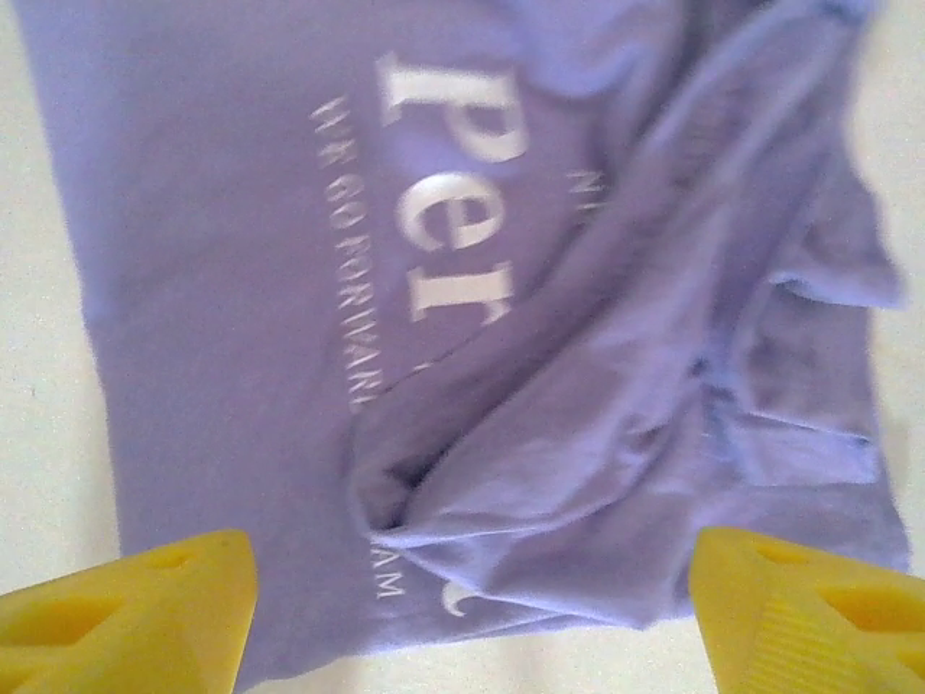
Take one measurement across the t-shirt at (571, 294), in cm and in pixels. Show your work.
Physical size ≈ 27.5 cm
Edge pixels: (95, 348), (888, 259)
Size in the image = sqrt((888 - 95)^2 + (348 - 259)^2) = 798 px
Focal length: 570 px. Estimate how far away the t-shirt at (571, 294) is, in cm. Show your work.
Distance from the camera = focal length * physical size / size in the image = 570 * 27.5 / 798 = 19.6 cm
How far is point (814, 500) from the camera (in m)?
0.22
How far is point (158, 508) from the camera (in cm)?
19.3
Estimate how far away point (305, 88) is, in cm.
17.9
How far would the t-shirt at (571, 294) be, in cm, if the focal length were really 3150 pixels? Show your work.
Distance from the camera = focal length * physical size / size in the image = 3150 * 27.5 / 798 = 108.6 cm
